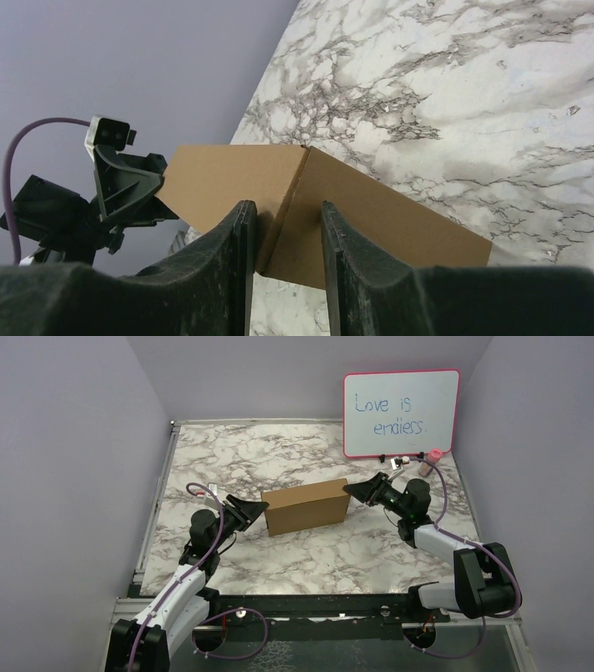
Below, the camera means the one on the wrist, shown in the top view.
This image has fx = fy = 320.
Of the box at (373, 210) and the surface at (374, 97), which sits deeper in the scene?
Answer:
surface at (374, 97)
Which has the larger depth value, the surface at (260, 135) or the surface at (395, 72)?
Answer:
surface at (260, 135)
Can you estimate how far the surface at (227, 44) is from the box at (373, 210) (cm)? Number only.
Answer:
73.0
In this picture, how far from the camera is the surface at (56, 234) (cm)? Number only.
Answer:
41.0
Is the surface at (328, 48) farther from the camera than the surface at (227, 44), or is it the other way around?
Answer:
surface at (227, 44)
